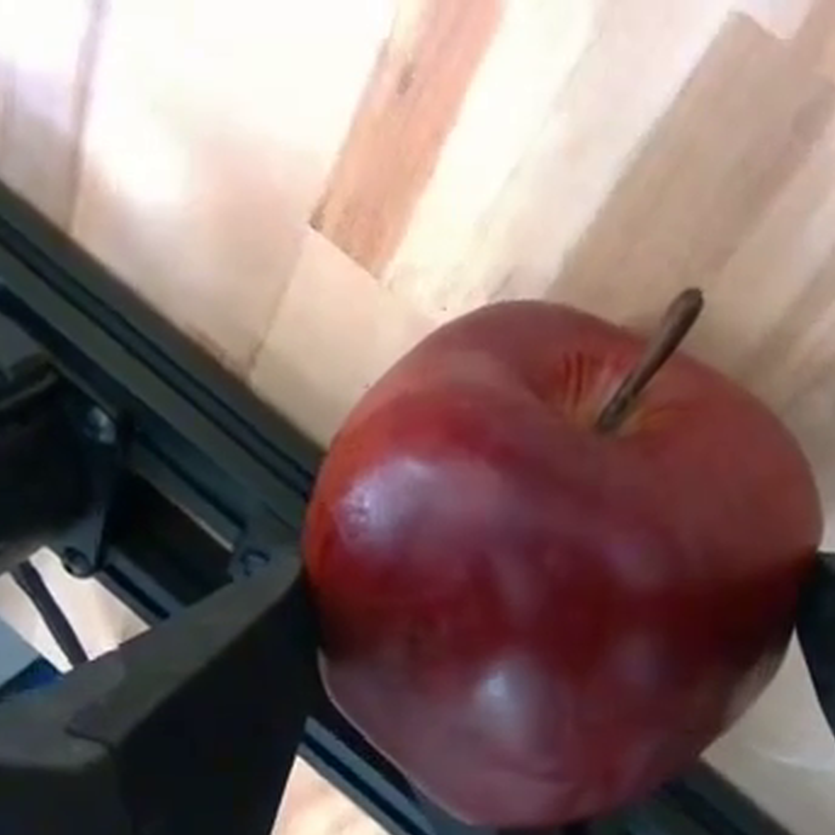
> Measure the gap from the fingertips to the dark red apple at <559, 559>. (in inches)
It's 1.0 inches.
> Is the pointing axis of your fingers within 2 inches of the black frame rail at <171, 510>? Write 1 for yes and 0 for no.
0
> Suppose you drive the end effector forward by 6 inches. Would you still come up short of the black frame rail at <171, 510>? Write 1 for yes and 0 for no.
0
